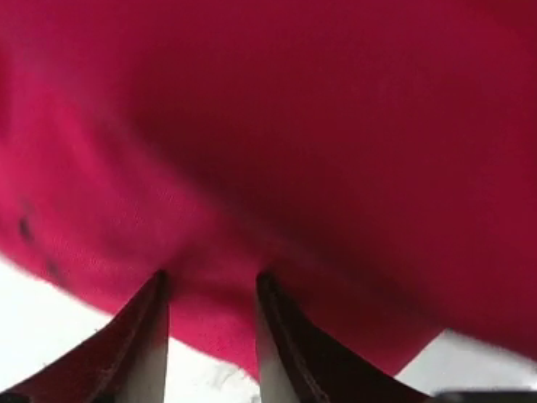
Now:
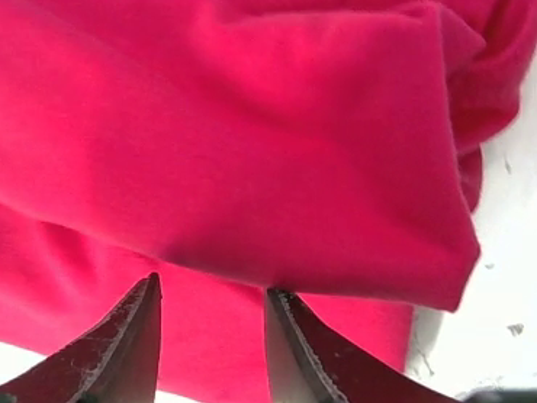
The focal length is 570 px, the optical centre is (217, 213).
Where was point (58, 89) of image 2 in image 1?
out of view
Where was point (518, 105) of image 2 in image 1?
out of view
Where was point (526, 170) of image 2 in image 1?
out of view
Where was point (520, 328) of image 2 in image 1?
out of view
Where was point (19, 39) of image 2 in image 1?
out of view
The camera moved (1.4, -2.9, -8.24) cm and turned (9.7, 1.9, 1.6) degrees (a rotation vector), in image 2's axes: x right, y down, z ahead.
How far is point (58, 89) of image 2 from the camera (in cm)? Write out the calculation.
In image 1: out of view, so can't triangulate
Depth by eye ≈ 14.0 cm
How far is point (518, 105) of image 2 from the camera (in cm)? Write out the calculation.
In image 1: out of view, so can't triangulate
Depth by eye ≈ 16.5 cm
